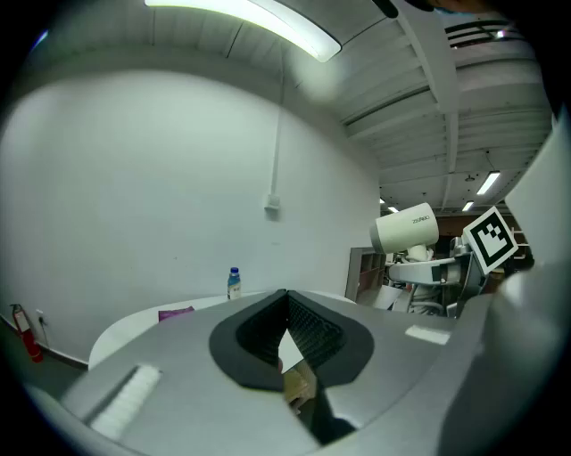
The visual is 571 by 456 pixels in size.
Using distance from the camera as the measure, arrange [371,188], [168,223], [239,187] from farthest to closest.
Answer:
[371,188] → [239,187] → [168,223]

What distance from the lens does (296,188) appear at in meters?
1.017

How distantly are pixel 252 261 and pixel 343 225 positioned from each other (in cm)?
102.8

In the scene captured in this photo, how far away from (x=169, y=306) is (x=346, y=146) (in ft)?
7.256

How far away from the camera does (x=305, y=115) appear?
109.6 cm

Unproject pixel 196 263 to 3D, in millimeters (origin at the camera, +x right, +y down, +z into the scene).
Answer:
(-480, 200, 645)

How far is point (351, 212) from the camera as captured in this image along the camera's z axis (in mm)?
1470

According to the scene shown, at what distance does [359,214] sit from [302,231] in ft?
3.341

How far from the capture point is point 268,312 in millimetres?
83

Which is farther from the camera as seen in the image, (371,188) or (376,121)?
(371,188)

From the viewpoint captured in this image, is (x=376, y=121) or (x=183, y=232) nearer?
(x=183, y=232)

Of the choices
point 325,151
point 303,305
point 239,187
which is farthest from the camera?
point 325,151

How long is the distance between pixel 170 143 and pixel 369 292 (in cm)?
259.2

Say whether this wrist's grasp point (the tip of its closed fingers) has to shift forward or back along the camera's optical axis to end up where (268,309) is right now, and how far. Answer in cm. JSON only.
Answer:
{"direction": "back", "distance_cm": 2.7}

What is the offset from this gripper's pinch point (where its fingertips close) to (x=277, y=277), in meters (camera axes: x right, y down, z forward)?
(-0.057, 0.309, 0.809)

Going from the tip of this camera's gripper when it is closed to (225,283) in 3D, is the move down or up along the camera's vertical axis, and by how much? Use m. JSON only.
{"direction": "down", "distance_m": 0.285}

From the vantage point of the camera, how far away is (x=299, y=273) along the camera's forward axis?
1027 mm

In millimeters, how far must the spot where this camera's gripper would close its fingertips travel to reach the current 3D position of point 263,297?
28

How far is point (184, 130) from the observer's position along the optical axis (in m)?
0.577

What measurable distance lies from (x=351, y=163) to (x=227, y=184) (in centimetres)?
154.8

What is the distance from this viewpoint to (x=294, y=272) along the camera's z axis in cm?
100.3

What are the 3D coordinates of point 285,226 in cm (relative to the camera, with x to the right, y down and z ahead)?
(0.1, 0.0, 95.6)

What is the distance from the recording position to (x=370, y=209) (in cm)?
181.2

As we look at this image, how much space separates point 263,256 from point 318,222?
573 mm

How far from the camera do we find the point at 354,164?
1581 mm

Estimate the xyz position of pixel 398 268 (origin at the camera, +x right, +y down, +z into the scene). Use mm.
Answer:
(167, 62, 159)

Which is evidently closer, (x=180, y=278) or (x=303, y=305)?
(x=303, y=305)
